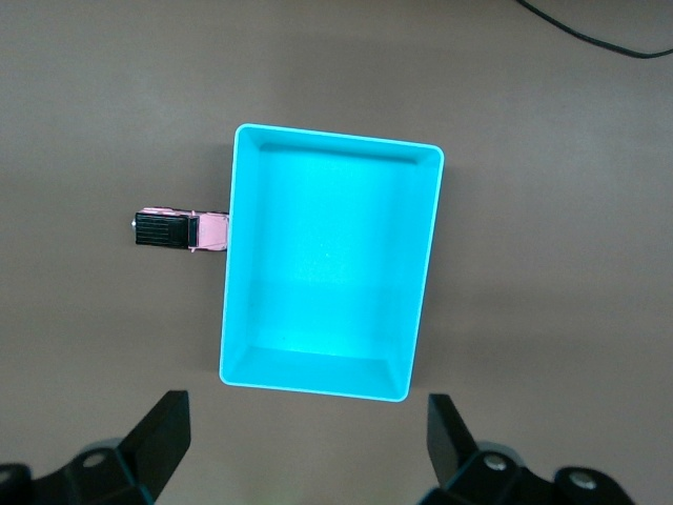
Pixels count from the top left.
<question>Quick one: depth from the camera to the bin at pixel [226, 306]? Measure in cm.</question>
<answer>49.7</answer>
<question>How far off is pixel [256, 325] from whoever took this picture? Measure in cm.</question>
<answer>59.9</answer>
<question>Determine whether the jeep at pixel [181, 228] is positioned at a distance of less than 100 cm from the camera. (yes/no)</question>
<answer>yes</answer>
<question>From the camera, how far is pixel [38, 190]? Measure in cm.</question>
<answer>56.9</answer>
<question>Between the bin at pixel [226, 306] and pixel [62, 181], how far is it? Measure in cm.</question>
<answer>31.0</answer>
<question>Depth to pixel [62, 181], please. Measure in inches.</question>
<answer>22.3</answer>
